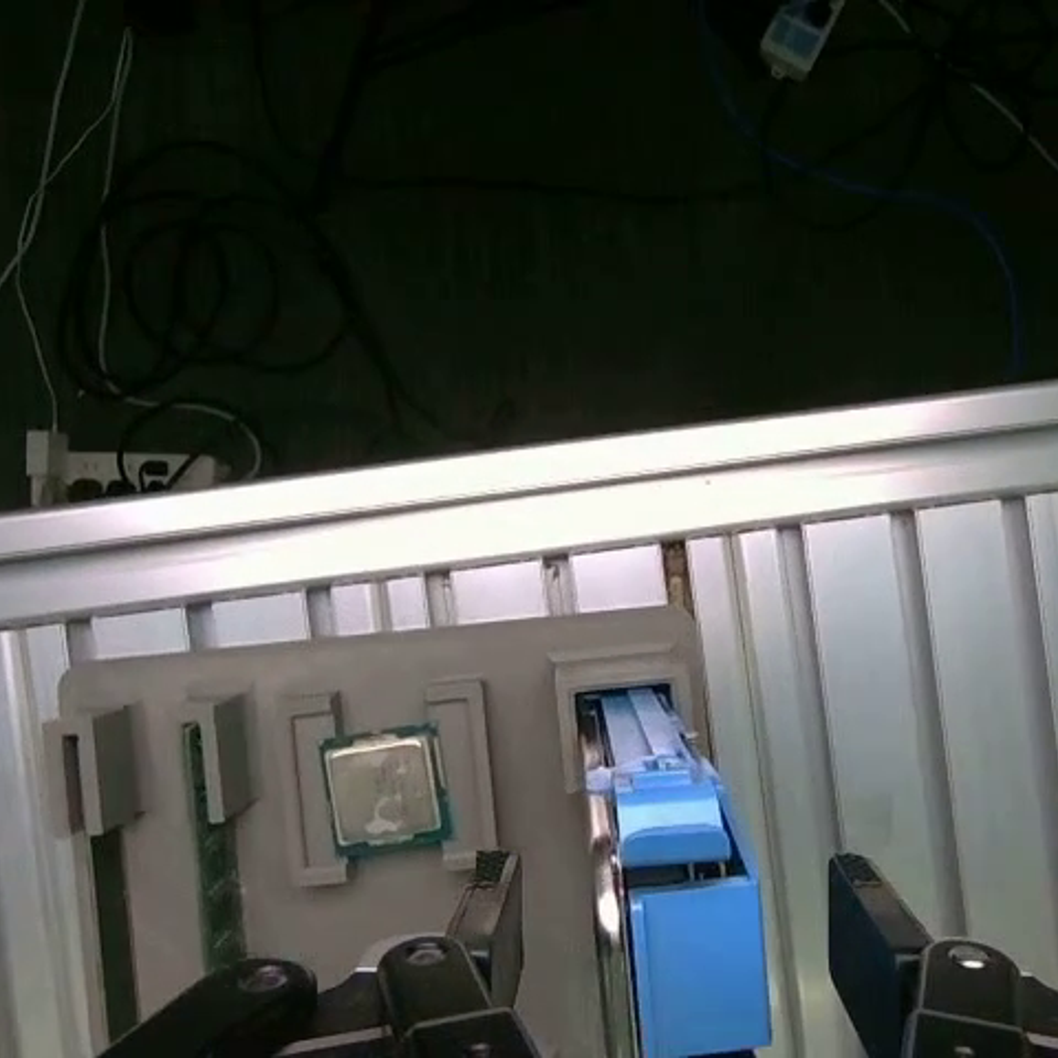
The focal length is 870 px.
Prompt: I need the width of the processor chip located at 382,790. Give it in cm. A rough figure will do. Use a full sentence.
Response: The span of the processor chip located at 382,790 from edge to edge is 4 cm.

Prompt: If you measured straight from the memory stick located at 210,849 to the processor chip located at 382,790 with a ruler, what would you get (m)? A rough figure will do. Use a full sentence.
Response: The real-world distance between the memory stick located at 210,849 and the processor chip located at 382,790 is approximately 0.05 m.

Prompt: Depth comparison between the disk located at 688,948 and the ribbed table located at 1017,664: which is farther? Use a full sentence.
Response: Of the two, the disk located at 688,948 and the ribbed table located at 1017,664, the farther is the ribbed table.

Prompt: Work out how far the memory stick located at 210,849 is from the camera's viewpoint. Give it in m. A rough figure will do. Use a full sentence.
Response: The memory stick located at 210,849 lies at roughly 0.26 m from the camera.

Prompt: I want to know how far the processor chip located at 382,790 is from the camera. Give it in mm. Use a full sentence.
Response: The processor chip located at 382,790 sits 271 mm from the camera.

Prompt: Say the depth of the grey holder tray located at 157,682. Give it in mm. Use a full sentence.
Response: The camera is separated from the grey holder tray located at 157,682 by 279 mm.

